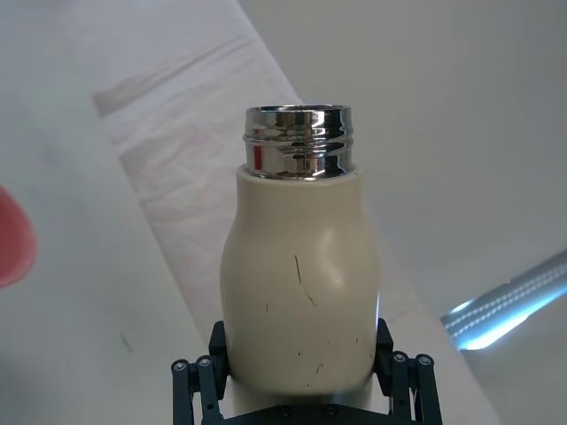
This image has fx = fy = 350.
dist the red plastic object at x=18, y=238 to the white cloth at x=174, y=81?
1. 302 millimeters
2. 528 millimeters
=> 2. 528 millimeters
